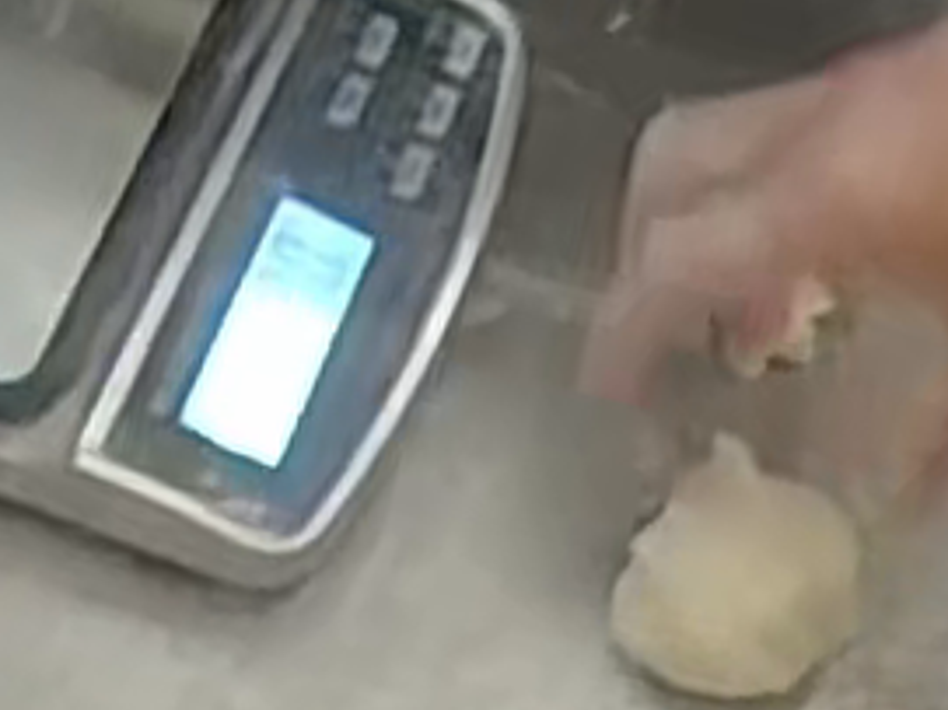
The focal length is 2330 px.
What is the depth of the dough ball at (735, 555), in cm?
50.2
